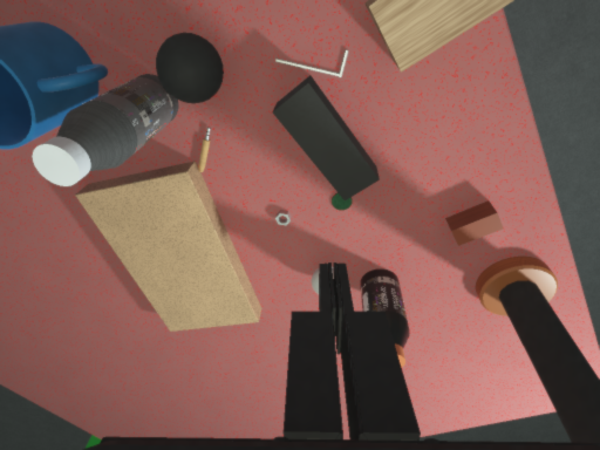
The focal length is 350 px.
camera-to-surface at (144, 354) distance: 0.62 m
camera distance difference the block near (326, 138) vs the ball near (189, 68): 0.05 m
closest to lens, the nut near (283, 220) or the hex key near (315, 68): the hex key
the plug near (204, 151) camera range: 0.37 m
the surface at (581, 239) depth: 1.42 m
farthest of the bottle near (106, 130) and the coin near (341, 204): the coin
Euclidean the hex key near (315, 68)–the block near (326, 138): 0.06 m
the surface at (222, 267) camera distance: 0.44 m
